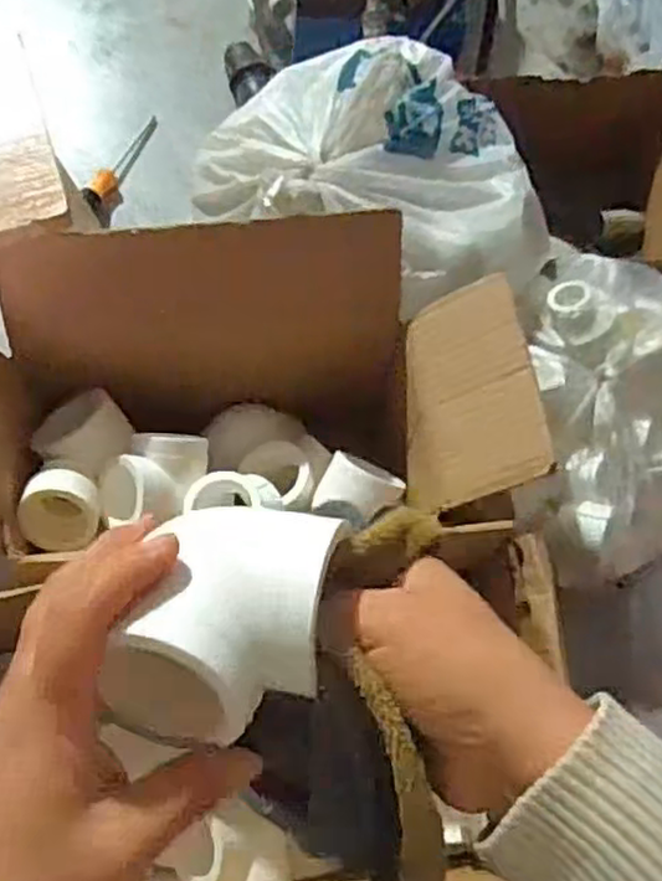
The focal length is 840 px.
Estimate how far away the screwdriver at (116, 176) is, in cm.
92.6
